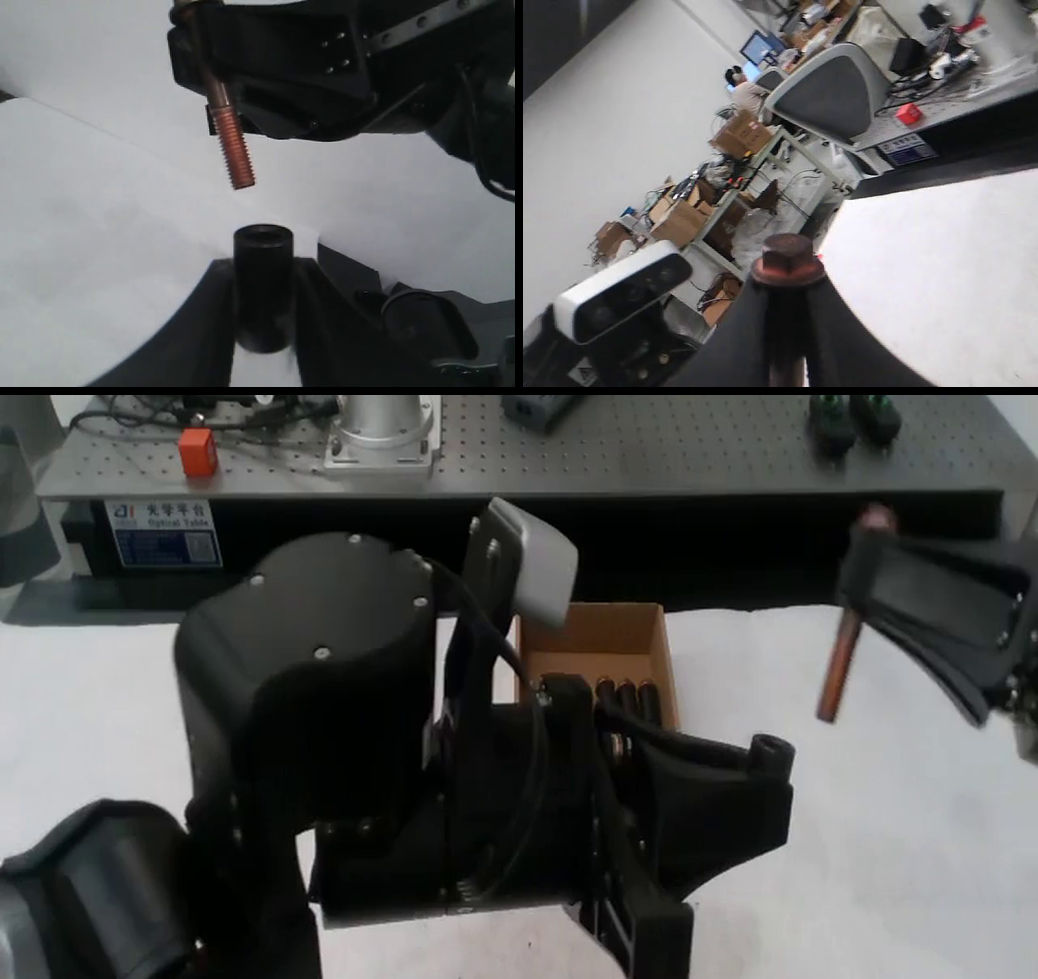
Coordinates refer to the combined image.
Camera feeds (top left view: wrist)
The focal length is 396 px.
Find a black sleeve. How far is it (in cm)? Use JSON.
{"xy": [263, 298], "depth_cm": 10.5}
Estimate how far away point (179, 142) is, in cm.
65.5
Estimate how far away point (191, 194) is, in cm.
65.5
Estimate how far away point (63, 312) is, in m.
0.391
